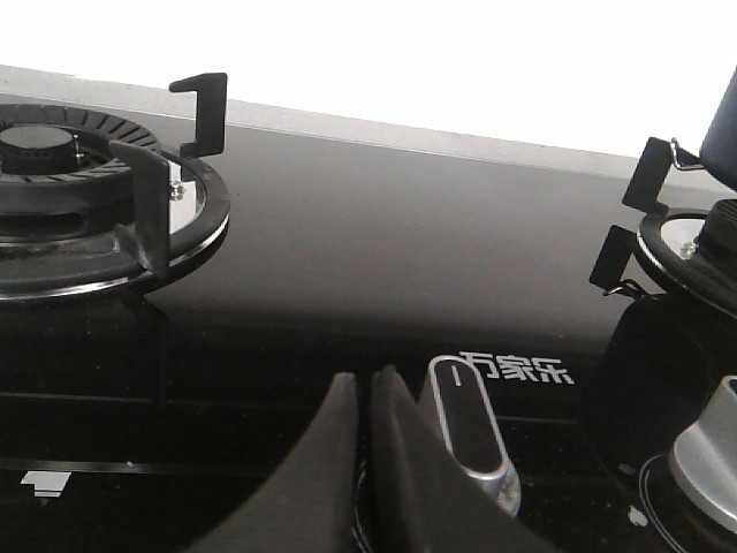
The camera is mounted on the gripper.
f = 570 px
Prompt: Estimate the true distance between pixel <174, 513> and the silver-edged knob located at <471, 442>. Reply in plain English.
Response: Around 8.7 cm.

Prompt: Is the silver-edged knob located at <471, 442> further back in the scene than pixel <674, 482>?
Response: no

Prompt: Depth to pixel <688, 504>, please. Reply in plain English.
Response: Around 19.4 cm.

Prompt: What is the distance between the camera and pixel <10, 257>? Reply in plain English.
Response: Somewhere near 24.5 cm.

